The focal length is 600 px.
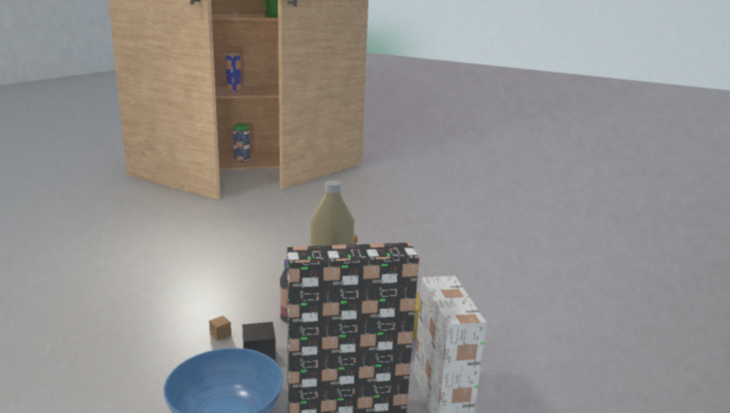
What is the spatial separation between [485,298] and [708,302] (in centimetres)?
53.4

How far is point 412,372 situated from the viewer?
1123mm

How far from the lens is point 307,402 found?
95.4 centimetres

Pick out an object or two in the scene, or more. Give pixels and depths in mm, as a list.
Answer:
- block (219, 328): 1186 mm
- box (448, 346): 924 mm

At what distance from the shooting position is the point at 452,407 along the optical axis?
96.8cm

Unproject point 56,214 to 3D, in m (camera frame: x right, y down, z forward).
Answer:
(-0.904, 0.024, 1.758)

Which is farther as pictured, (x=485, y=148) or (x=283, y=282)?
(x=485, y=148)

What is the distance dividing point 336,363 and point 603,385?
1.708 feet

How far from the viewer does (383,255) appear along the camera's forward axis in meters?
0.893

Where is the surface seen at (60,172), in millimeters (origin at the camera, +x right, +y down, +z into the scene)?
(-1073, -120, 2116)

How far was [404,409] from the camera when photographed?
3.258 feet

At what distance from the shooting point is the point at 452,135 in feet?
9.381

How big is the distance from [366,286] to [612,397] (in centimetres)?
52.7

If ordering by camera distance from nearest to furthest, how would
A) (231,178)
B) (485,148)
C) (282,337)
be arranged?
1. (282,337)
2. (231,178)
3. (485,148)

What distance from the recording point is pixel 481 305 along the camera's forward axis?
4.474 ft

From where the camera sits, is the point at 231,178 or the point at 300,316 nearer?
the point at 300,316

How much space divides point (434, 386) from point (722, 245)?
3.970 feet

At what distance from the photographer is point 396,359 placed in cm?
95.4
